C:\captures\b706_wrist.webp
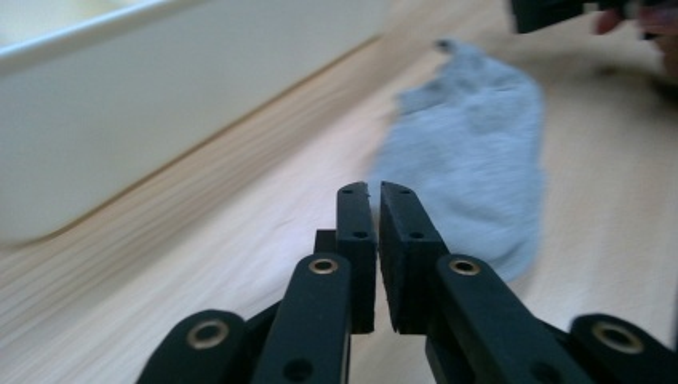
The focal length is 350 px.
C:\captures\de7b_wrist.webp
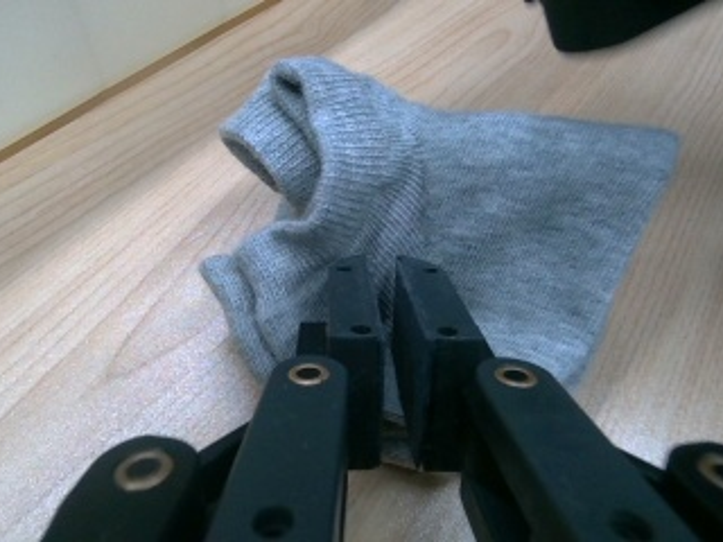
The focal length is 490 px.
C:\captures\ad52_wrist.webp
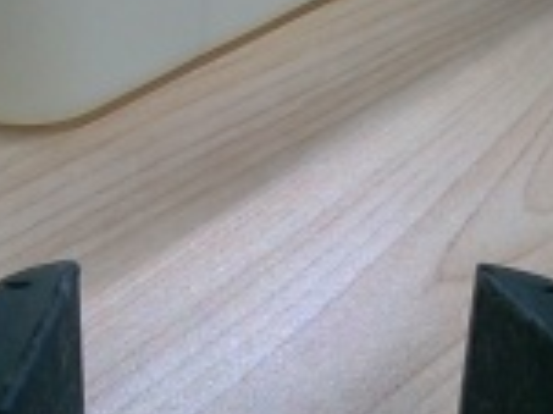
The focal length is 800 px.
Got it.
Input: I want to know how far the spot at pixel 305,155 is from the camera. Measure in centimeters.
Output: 18.3 cm
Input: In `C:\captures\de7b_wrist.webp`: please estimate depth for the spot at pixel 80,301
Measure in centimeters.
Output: 11.9 cm
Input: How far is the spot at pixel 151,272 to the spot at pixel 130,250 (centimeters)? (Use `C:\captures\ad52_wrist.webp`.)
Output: 0.7 cm
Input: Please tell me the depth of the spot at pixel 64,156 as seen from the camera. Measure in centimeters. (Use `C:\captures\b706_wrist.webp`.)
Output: 13.1 cm
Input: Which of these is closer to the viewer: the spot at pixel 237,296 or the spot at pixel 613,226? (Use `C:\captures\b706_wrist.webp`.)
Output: the spot at pixel 237,296
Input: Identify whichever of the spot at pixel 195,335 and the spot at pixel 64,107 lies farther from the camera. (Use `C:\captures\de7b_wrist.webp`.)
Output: the spot at pixel 64,107
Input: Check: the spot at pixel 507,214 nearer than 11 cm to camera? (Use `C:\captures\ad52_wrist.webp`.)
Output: no
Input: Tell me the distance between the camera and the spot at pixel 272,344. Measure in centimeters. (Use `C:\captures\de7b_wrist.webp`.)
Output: 9.9 cm
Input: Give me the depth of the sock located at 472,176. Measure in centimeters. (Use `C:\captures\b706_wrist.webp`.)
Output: 16.8 cm
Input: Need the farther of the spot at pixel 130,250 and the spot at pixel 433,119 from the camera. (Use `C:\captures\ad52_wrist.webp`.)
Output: the spot at pixel 433,119
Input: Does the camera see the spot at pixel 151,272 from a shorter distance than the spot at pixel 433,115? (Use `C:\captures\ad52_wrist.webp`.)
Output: yes
